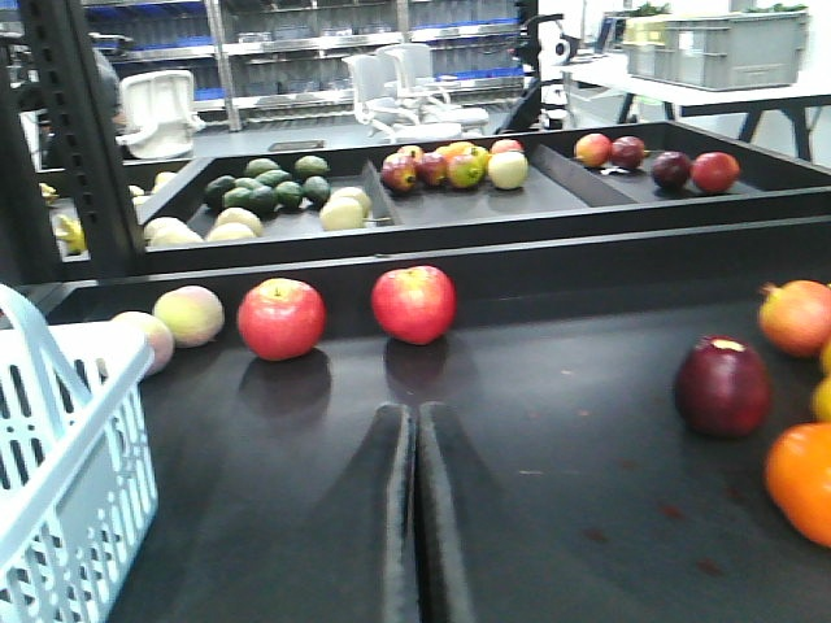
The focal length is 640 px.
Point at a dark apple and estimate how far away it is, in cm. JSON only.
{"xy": [722, 390], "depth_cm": 52.1}
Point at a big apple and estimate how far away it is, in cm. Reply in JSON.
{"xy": [281, 317], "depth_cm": 70.8}
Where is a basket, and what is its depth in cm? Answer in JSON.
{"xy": [79, 499], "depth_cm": 38.2}
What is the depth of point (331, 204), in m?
1.08
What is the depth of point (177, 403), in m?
0.68
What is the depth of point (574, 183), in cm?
132.2
